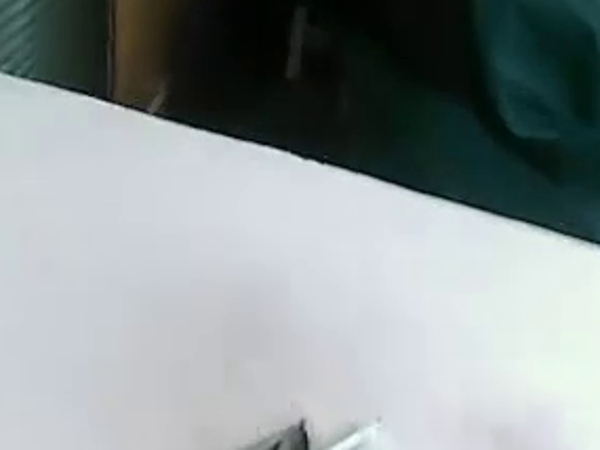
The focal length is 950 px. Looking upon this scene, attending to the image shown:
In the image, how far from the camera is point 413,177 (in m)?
0.95

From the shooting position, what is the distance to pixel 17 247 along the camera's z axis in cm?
52.4

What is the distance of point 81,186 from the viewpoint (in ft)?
1.88

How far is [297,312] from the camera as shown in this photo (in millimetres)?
519

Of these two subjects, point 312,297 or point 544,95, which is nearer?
point 312,297

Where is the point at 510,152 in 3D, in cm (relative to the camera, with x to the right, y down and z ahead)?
(20.2, -7.0, 90.4)

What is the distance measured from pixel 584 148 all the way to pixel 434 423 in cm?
48.2

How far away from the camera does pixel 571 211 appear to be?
0.93m

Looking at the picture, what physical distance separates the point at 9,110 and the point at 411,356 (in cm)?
30.6

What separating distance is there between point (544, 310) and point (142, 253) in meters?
0.24

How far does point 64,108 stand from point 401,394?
30.3cm

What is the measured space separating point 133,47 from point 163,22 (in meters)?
0.11

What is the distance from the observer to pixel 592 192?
918 mm

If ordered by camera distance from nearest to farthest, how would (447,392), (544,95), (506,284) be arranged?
(447,392) < (506,284) < (544,95)

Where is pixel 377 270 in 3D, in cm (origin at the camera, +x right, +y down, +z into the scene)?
(4.6, 2.7, 55.7)

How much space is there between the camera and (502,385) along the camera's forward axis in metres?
0.50

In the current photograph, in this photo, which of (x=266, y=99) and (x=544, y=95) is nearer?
(x=544, y=95)

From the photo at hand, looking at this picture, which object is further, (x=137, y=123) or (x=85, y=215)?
(x=137, y=123)

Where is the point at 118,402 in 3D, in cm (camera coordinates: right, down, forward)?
(-8.5, 8.4, 45.0)

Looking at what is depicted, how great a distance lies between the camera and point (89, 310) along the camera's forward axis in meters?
0.49

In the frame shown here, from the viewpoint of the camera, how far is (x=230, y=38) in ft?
5.83

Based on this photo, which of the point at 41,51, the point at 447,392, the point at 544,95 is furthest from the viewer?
the point at 41,51

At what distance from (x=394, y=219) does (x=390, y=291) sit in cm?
6.9
